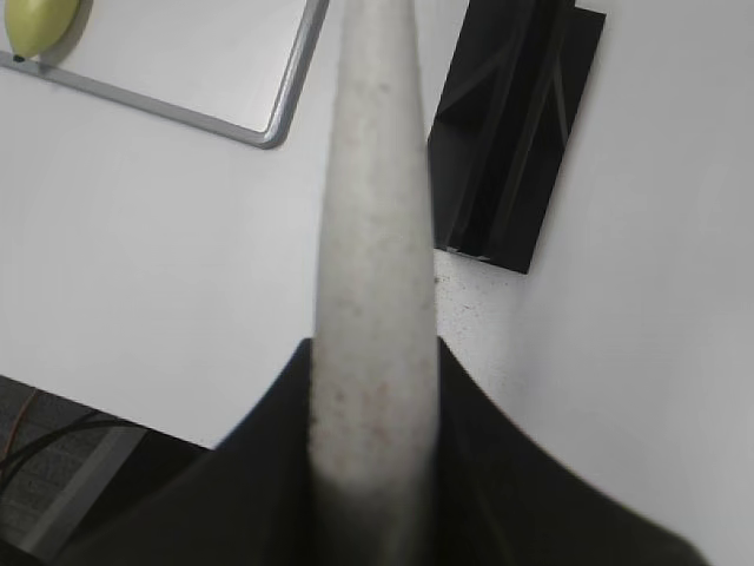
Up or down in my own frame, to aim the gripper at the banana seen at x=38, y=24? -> up
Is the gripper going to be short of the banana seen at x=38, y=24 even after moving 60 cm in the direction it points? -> no
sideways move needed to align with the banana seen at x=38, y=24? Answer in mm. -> left: 193
